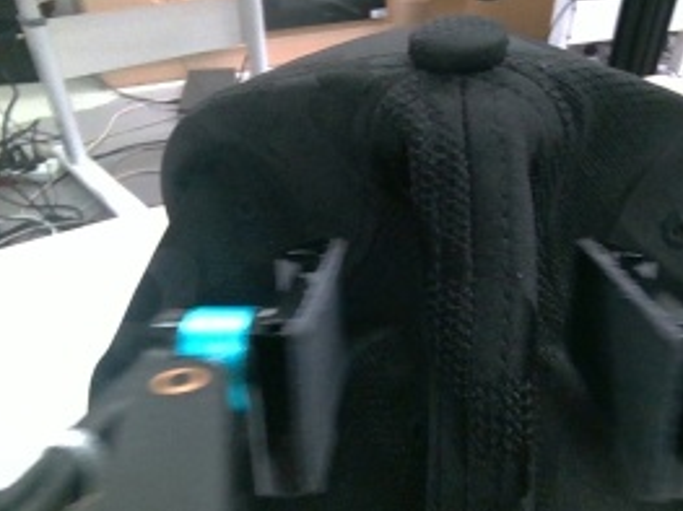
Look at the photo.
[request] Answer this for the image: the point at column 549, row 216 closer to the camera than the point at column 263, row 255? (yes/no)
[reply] yes
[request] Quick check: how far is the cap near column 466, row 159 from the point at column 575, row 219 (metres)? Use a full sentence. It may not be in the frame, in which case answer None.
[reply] The cap near column 466, row 159 and the point at column 575, row 219 sit about 0.026m from each other.
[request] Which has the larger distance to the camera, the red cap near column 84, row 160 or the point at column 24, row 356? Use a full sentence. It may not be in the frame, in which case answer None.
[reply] None
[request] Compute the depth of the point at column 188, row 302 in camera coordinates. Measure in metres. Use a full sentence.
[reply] Looking through the camera, the point at column 188, row 302 is about 0.130m away.
